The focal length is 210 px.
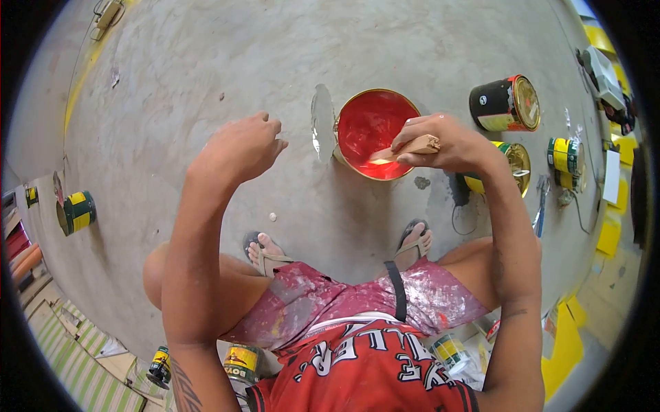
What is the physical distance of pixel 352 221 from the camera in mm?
577

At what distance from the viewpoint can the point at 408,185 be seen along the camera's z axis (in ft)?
1.855

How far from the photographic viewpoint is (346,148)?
17.75 inches

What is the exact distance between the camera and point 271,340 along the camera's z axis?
31.5 centimetres

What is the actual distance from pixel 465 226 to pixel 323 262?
50.1 cm

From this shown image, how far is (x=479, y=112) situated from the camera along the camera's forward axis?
486 millimetres

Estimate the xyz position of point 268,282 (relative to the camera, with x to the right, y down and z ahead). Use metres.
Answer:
(-0.105, 0.152, 0.347)

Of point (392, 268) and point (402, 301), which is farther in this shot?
point (392, 268)

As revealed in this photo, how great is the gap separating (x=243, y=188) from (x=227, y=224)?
115mm

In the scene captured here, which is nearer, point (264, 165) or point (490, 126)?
point (264, 165)

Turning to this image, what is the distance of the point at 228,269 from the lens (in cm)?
30.4

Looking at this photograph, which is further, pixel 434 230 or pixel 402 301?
pixel 434 230

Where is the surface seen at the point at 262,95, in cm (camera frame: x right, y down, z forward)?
(-16.9, -26.7, 48.6)

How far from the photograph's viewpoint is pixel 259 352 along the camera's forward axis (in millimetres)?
671

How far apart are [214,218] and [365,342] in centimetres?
24.1

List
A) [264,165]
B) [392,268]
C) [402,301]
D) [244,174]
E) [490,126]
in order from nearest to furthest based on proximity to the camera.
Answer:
1. [244,174]
2. [264,165]
3. [402,301]
4. [392,268]
5. [490,126]

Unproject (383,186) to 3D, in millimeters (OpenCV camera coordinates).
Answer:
(153, -30, 560)

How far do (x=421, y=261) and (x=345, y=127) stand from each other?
1.161ft

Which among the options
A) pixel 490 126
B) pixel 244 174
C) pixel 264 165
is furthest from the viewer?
pixel 490 126

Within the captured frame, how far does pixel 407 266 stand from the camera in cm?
56.2

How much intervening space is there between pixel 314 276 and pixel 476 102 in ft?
2.233

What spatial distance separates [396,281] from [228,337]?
1.144ft

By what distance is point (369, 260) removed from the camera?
0.607 meters
